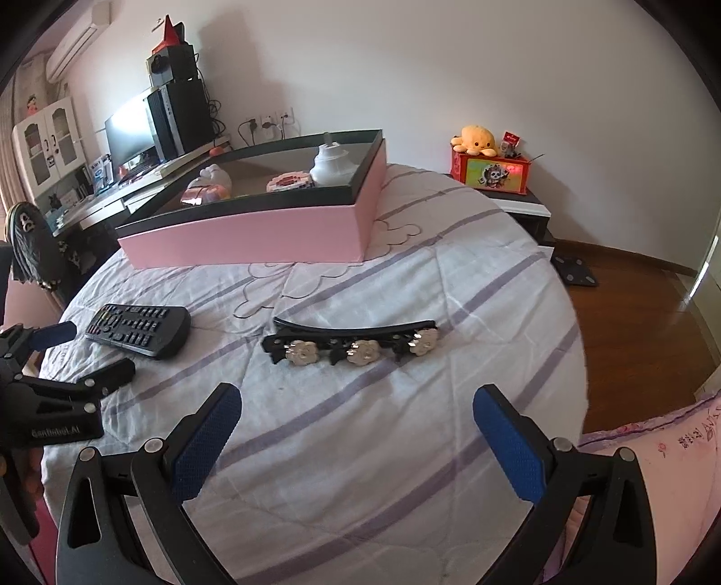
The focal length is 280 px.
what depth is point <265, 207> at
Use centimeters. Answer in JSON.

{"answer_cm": 18.3}

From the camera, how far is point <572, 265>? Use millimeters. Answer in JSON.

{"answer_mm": 1202}

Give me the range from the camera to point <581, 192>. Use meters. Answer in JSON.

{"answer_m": 1.048}

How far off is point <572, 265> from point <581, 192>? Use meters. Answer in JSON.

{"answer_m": 0.428}

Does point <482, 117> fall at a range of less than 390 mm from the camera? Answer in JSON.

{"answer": false}

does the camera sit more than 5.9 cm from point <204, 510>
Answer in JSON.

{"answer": true}

